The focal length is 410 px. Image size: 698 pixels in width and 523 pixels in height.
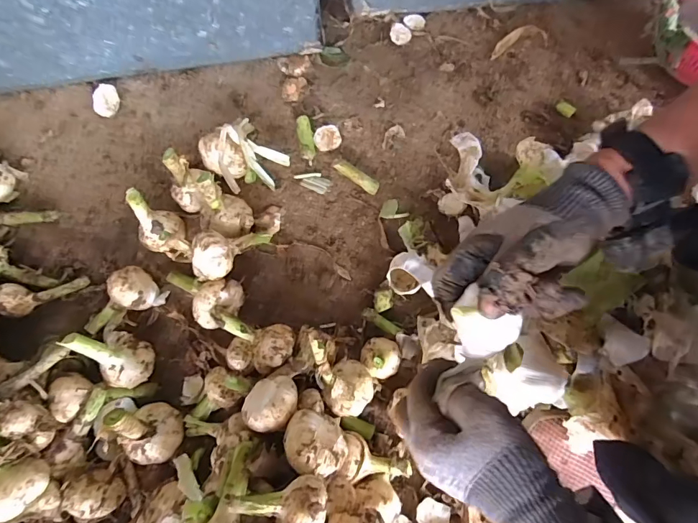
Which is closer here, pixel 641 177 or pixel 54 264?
pixel 641 177

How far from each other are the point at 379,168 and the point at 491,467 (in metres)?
0.39

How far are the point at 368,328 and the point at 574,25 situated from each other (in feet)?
1.76

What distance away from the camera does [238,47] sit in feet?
1.85

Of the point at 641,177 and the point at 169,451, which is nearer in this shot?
the point at 641,177

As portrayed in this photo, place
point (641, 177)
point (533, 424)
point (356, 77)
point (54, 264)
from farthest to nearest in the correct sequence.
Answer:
point (356, 77)
point (54, 264)
point (533, 424)
point (641, 177)

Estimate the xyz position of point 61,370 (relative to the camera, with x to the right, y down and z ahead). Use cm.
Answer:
(-31.7, 12.0, 45.1)

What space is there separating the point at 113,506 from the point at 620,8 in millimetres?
922

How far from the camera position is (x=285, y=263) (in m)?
0.51

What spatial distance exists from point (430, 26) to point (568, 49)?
0.657ft

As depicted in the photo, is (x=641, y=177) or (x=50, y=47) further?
(x=50, y=47)

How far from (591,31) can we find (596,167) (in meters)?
0.44

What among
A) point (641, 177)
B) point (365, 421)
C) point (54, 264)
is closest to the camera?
point (641, 177)

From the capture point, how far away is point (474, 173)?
530 millimetres

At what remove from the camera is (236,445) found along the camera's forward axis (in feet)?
1.25

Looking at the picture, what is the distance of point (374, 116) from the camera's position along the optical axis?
0.57m

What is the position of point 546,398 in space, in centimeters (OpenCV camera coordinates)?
(19.4, 13.4, 40.3)

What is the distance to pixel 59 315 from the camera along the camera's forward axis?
0.50 meters

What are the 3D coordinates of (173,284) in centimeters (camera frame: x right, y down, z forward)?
(-21.6, 2.9, 50.5)

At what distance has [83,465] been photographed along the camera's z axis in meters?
0.42

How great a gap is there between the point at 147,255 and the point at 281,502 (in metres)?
0.34

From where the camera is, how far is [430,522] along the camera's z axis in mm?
426

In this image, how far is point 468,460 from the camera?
0.27 metres
